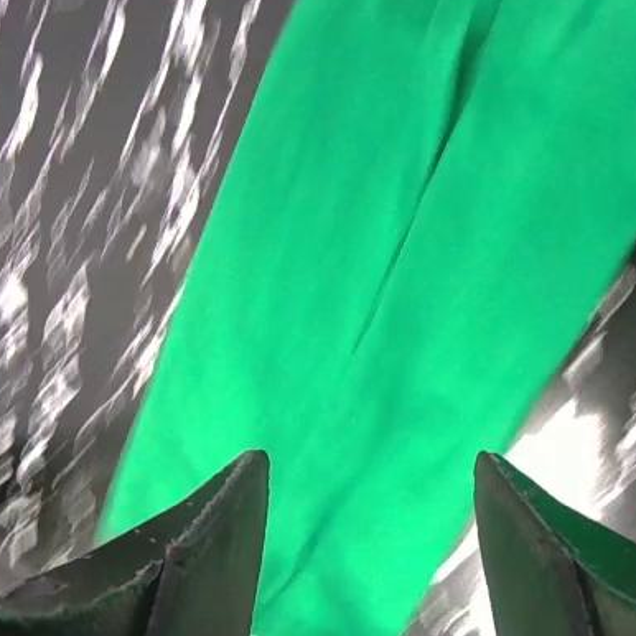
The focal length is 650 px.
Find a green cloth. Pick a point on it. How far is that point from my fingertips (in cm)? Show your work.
Where the fingertips would meet: at (369, 465), depth ~ 14.9 cm
Green cloth: at (463, 147), depth ~ 30.9 cm
Ahead = object depth - fingertip depth = 30.9 - 14.9 = 16.0 cm
Right of the fingertips ~ 4.3 cm
Down from the fingertips ~ -13.1 cm
Straight-line distance = sqrt(ahead**2 + right**2 + down**2) = sqrt(16.0**2 + 4.3**2 + (-13.1)**2) = 21.1 cm
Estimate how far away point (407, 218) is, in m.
0.324
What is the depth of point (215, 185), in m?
0.379
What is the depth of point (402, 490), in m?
0.353
